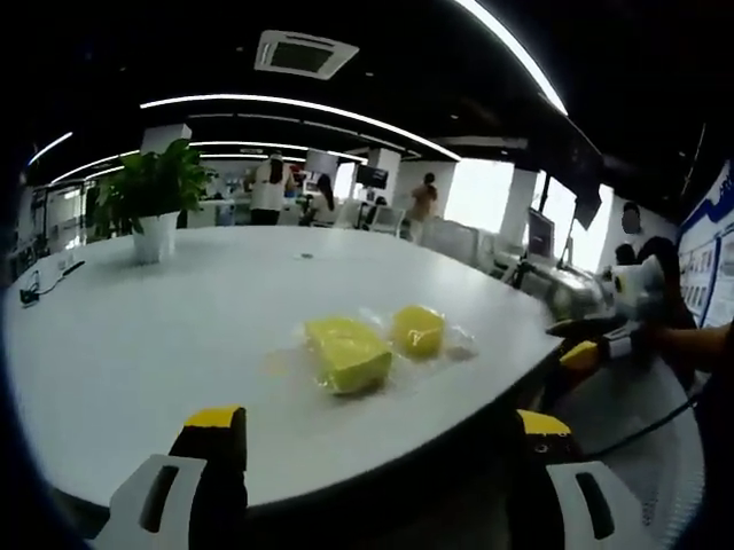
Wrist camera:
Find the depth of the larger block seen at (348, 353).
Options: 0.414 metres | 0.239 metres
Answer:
0.239 metres
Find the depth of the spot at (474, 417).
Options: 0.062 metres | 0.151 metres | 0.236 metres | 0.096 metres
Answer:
0.236 metres
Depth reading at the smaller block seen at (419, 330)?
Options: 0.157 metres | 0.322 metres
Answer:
0.322 metres
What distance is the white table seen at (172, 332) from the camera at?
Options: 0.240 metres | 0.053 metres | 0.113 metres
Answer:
0.240 metres
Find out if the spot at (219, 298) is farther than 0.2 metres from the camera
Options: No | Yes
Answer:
Yes
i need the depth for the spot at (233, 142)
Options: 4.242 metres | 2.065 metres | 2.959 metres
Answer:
4.242 metres
